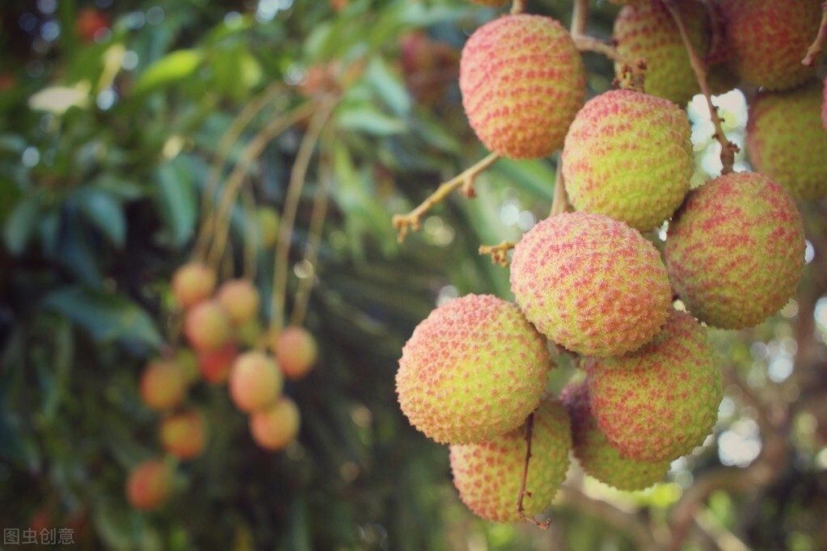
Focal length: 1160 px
(1) What's the physical length of the lychee stem at (293,210)?
Solution: Approximately 16 cm
(2) What's the physical length of the cluster of lychees at (218,364)?
Solution: Approximately 16 cm
(3) Quick one: is the green leaf at (104,315) under 2 cm wide?
Solution: Nope
(4) Measure the straight-line distance from the green leaf at (104,315) to the cluster of lychees at (218,364).
Solution: Approximately 8 cm
